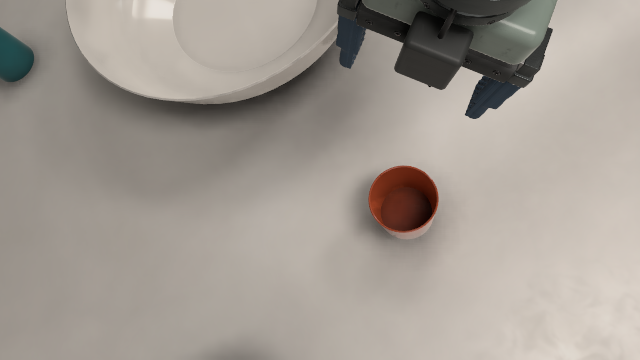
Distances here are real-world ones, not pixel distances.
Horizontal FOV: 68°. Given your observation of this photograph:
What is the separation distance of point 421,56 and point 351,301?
391mm

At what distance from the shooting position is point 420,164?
0.60 m

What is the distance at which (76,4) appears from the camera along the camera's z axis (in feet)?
2.19

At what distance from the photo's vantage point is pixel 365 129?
63.3 centimetres

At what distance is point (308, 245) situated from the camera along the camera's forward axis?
0.60 m

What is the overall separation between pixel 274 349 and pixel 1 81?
0.66 metres

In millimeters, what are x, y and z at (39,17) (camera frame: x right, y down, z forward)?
(-491, -285, 829)

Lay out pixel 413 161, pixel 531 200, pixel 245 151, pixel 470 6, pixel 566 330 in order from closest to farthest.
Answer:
1. pixel 470 6
2. pixel 566 330
3. pixel 531 200
4. pixel 413 161
5. pixel 245 151

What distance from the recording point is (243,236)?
0.63 m

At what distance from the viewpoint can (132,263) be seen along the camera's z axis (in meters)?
0.65

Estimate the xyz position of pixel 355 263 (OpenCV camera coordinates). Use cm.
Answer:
(4.4, 10.3, 58.5)

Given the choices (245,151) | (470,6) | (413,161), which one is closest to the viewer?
(470,6)

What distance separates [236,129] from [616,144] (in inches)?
19.06

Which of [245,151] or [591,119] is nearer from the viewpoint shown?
[591,119]

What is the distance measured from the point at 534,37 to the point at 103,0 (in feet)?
2.20

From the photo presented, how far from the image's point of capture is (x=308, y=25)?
2.266 feet

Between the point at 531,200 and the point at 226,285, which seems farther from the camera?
the point at 226,285

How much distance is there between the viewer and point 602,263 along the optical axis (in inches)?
20.65

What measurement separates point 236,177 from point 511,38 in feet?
1.56

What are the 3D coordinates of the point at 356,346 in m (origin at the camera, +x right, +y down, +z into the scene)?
(0.043, 0.196, 0.557)

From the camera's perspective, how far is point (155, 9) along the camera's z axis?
2.457 ft

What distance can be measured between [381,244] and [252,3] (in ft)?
1.37

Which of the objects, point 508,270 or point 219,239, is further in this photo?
point 219,239
